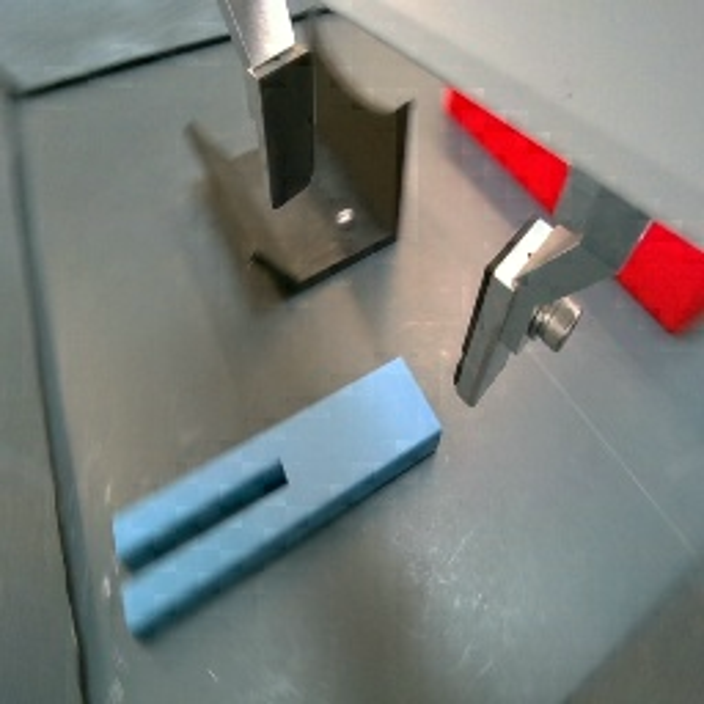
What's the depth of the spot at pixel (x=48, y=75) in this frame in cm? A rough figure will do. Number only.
39
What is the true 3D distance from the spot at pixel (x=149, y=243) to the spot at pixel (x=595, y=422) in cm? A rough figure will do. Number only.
29
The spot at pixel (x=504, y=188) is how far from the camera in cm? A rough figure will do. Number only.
33
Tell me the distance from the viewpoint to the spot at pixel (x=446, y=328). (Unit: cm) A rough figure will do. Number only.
26
